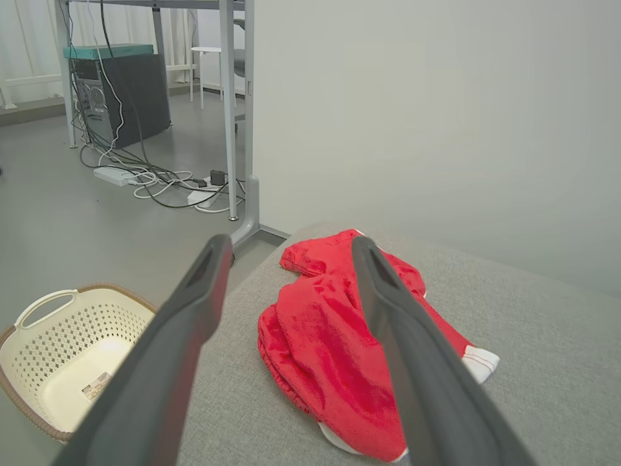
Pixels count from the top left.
| the computer tower span across (mm) | 454 |
| depth of the cream perforated laundry basket (mm) | 626 |
| the computer tower camera depth (mm) | 1610 |
| the garment camera range (mm) | 259 |
